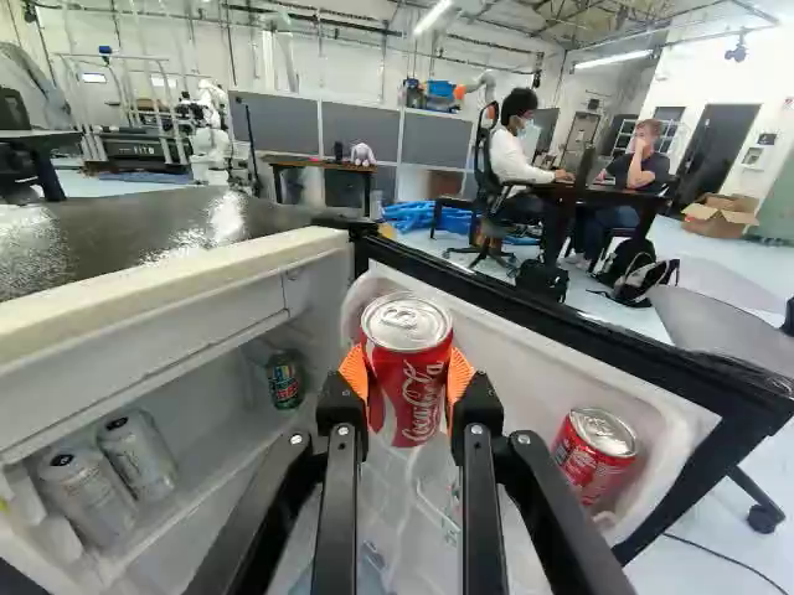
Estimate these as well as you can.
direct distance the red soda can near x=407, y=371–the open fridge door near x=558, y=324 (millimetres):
193
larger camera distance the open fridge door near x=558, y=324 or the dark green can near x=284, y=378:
dark green can
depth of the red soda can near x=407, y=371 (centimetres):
16.9
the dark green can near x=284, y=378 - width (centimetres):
7.4
